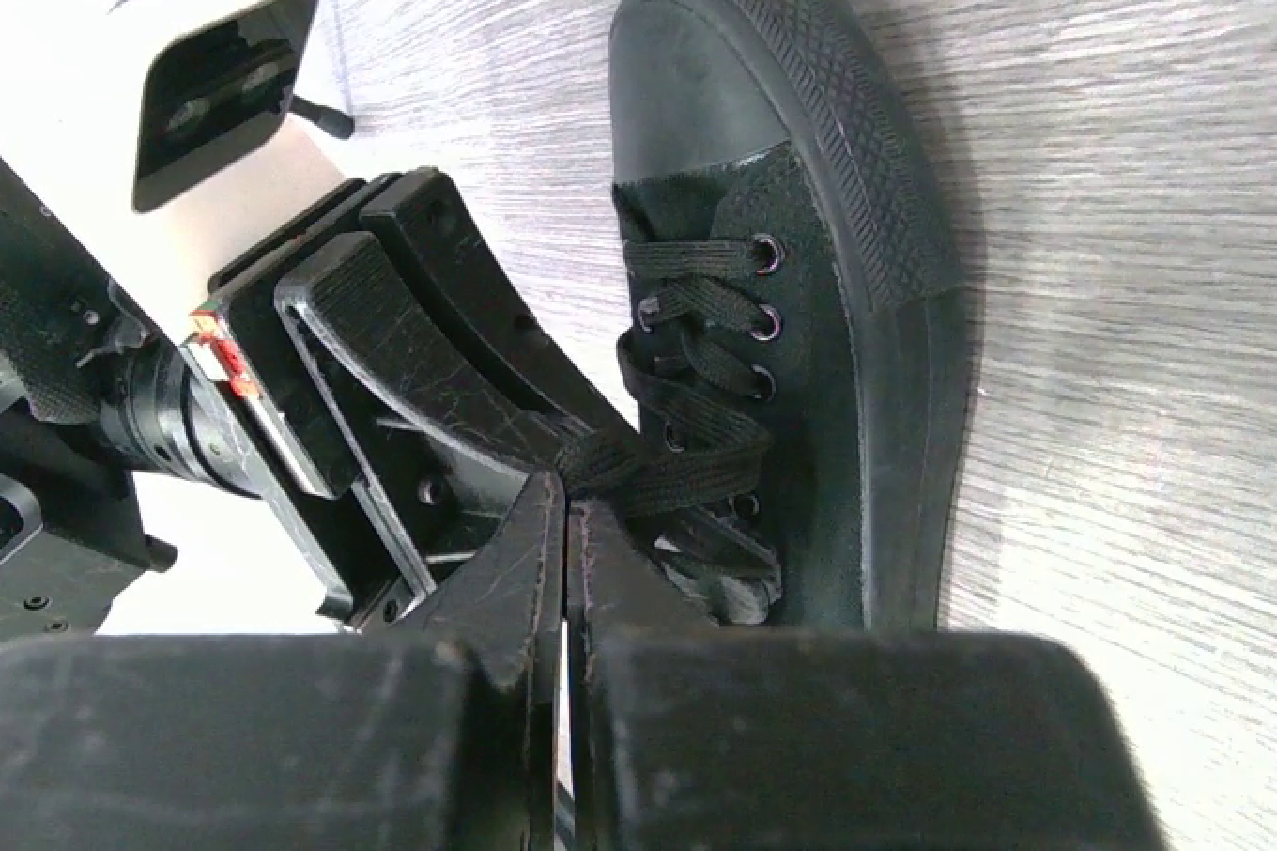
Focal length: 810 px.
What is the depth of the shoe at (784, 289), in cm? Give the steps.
Actual size ≈ 8.2 cm
Endpoints: (630, 290), (961, 288)
Apparent size = √((961 − 630)² + (290 − 288)²) = 331 px
Depth = focal length × actual size ÷ apparent size = 810 × 8.2 ÷ 331 = 20.1 cm
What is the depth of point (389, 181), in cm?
18.4
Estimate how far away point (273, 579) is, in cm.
77.2
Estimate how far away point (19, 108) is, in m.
0.140
